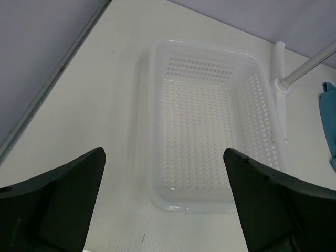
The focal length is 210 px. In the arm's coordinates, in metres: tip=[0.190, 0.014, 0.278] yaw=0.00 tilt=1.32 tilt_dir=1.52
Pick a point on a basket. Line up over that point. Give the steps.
Basket: at (164, 152)
Going straight down, the gripper lands at: (135, 198)
Gap right in the image ≈ 0.051 m
Gap up in the image ≈ 0.094 m
Image right, in the arm's axes = (cos(yaw), sin(yaw)) = (cos(0.00), sin(0.00)) = (1.000, 0.000)
Image up, in the arm's axes = (-sin(yaw), cos(yaw)) = (0.000, 1.000)
Move = gap right × image right + gap up × image up = 0.051 × (1.000, 0.000) + 0.094 × (0.000, 1.000) = (0.051, 0.094) m
Target = tip + move = (0.190, 0.014) + (0.051, 0.094) = (0.241, 0.108) m
Distance to move = √(0.051² + 0.094²) = 0.107 m
Lined up already (within 0.02 m)? 0.107 ≥ 0.02, so no
